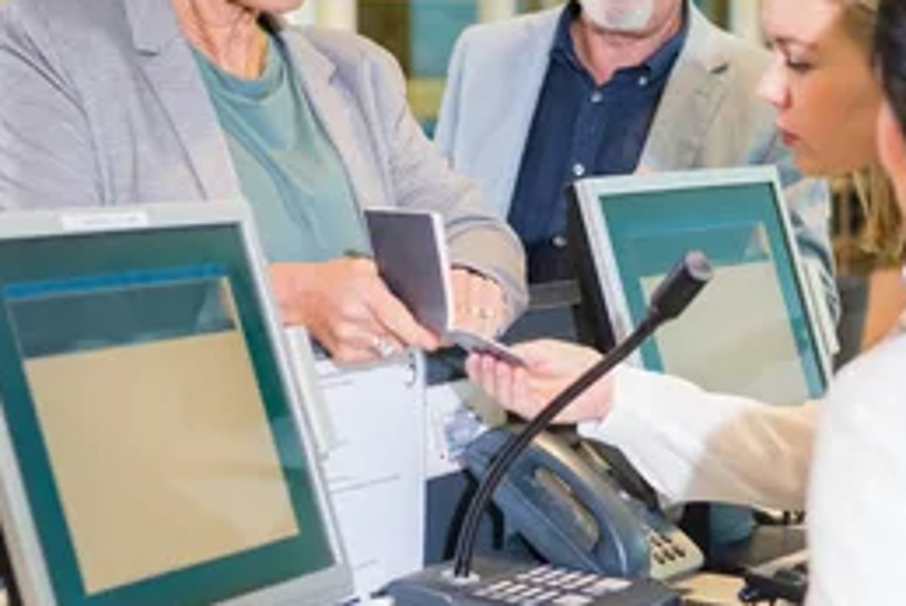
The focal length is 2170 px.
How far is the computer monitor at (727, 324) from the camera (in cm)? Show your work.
Edge pixels: (584, 286), (819, 286)
True size ≈ 26.4 cm
Size in the image = 819 − 584 = 235 px
Distance from the camera = focal length × true size ÷ size in the image = 2170 × 26.4 ÷ 235 = 243.8 cm
